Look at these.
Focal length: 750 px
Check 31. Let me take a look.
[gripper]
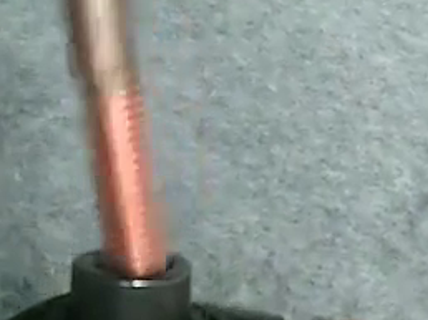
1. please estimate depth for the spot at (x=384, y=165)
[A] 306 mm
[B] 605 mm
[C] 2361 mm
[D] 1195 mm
A
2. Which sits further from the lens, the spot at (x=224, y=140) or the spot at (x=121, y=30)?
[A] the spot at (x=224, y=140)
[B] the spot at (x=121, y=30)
A
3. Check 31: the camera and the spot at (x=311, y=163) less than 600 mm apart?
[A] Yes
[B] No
A
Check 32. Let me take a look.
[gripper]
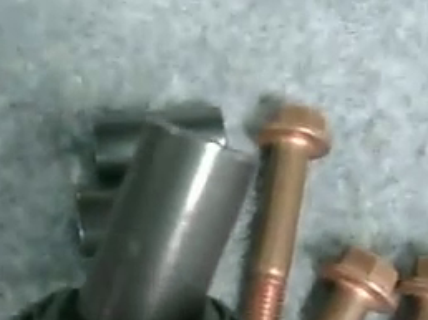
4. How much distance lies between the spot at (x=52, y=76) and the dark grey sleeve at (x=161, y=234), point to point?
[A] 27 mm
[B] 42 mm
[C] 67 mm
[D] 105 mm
D
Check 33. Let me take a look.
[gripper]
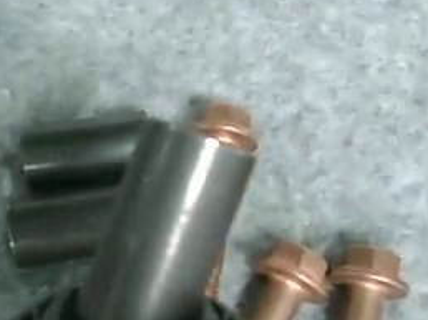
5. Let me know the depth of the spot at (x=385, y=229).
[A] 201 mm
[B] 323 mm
A
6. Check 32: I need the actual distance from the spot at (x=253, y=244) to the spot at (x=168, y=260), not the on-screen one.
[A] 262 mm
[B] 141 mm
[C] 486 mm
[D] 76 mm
D
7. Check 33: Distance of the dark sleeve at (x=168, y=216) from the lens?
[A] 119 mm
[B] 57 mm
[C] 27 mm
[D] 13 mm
A
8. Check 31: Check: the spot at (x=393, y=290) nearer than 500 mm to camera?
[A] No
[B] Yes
B
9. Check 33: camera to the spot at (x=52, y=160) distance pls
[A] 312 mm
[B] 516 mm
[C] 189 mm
C
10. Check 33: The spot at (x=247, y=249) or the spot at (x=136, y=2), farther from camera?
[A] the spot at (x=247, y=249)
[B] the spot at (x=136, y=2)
B
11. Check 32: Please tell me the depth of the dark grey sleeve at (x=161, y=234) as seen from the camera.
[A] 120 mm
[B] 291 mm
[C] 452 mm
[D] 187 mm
A
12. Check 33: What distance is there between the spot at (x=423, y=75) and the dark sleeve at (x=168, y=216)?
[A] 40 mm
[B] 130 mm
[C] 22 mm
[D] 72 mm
B
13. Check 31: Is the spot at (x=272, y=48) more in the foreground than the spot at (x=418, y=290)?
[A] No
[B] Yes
A
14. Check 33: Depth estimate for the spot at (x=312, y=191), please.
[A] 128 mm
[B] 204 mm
B
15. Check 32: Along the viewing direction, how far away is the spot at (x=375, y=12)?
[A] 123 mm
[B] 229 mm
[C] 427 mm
B
